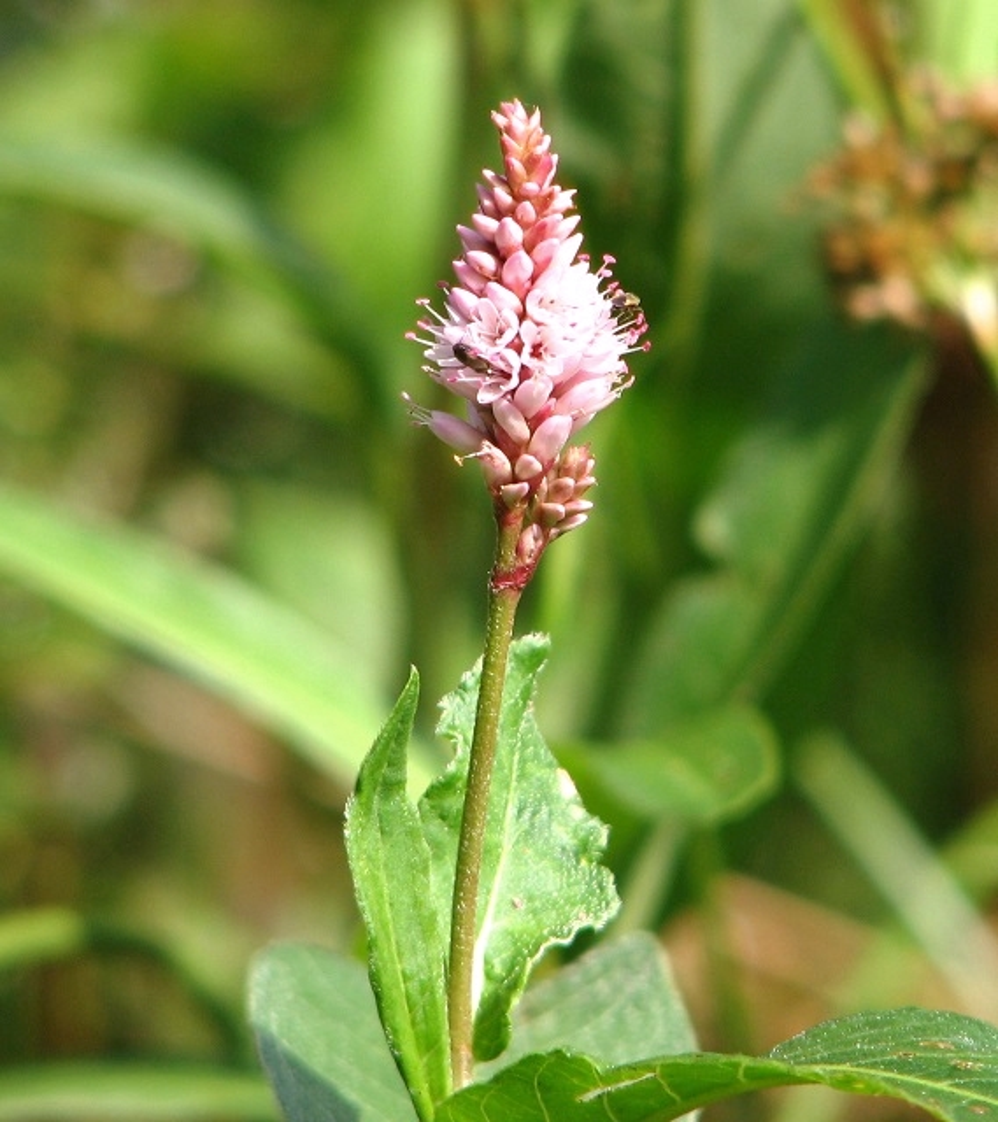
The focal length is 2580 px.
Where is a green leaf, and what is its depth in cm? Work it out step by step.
Pixel: (402, 910)
Endpoints: (413, 672), (427, 1117)
Apparent size = √((427 − 413)² + (1117 − 672)²) = 445 px
Physical size ≈ 3.9 cm
Depth = focal length × physical size / apparent size = 2580 × 3.9 / 445 = 22.6 cm
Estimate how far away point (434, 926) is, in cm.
23.0
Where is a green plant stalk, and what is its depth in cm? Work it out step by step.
Pixel: (479, 795)
Endpoints: (458, 1089), (511, 511)
Apparent size = √((511 − 458)² + (1089 − 511)²) = 580 px
Physical size ≈ 5.0 cm
Depth = focal length × physical size / apparent size = 2580 × 5.0 / 580 = 22.2 cm
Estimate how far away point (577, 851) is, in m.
0.245
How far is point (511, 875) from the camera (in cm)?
24.4
